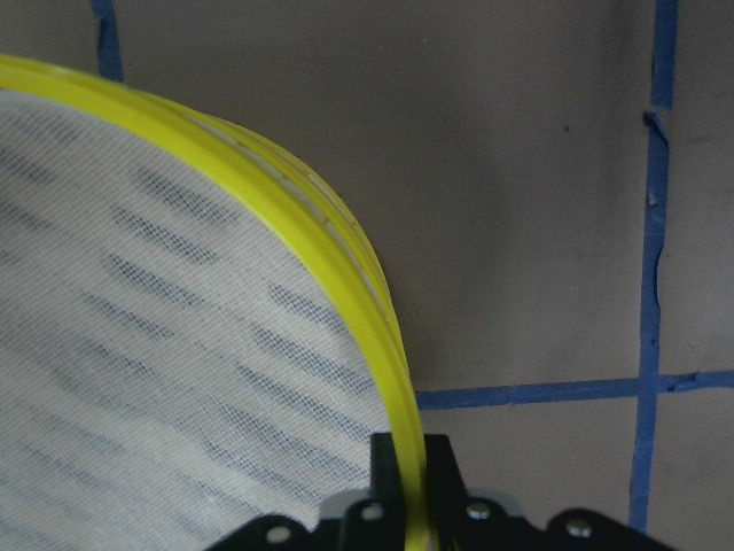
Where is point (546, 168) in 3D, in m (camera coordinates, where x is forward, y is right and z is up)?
(0.242, 0.080, 0.049)

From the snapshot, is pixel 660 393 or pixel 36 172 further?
pixel 660 393

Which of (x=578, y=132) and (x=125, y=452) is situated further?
(x=578, y=132)

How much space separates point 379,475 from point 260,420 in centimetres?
4.9

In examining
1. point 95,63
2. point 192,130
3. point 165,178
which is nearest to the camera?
point 192,130

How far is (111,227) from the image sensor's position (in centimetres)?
15.0

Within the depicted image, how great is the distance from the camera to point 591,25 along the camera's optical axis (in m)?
0.229

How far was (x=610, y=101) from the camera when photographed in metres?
0.236

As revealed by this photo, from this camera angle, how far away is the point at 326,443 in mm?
164

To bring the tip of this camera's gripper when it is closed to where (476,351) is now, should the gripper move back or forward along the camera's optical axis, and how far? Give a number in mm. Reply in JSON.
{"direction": "forward", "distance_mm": 99}

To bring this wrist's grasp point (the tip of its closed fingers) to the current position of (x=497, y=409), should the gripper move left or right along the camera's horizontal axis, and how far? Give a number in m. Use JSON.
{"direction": "right", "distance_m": 0.052}

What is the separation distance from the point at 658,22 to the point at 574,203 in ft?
0.277

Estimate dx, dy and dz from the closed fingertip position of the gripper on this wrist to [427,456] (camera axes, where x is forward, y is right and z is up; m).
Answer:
(-0.016, 0.004, 0.009)

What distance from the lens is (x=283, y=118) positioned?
23.4cm

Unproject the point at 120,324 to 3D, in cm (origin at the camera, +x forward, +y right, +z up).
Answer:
(16.0, -7.5, -1.5)

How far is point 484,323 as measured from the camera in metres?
0.256

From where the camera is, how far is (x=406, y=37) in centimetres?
22.9

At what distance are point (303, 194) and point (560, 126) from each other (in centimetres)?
14.9

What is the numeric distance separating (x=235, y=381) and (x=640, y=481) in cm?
22.7

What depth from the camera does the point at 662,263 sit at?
0.253 m

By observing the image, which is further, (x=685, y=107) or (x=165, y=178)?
(x=685, y=107)

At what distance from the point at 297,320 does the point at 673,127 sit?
196 mm

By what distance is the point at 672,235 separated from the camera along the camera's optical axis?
25.0 cm

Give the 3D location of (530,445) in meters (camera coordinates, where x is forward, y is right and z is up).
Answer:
(0.270, 0.081, -0.086)

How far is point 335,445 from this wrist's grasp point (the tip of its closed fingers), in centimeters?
2.3

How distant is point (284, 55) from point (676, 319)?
220 millimetres

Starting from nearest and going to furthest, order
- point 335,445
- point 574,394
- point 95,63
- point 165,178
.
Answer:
1. point 165,178
2. point 335,445
3. point 95,63
4. point 574,394
